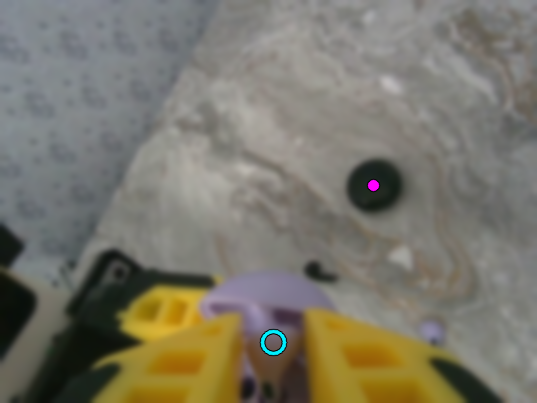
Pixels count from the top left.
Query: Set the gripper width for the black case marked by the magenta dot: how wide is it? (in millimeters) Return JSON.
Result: {"answer_mm": 48}
